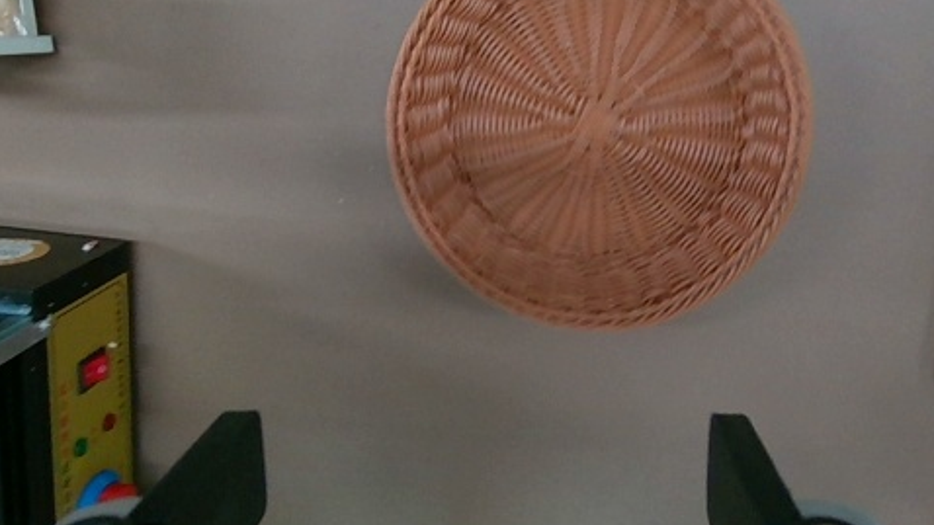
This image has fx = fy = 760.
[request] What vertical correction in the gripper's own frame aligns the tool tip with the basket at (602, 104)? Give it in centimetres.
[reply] up 4.3
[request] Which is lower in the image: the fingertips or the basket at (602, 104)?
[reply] the fingertips
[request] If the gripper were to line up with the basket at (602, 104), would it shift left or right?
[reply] right
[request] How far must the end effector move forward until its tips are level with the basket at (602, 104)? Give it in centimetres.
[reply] 41.0
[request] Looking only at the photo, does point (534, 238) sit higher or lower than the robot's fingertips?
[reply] higher
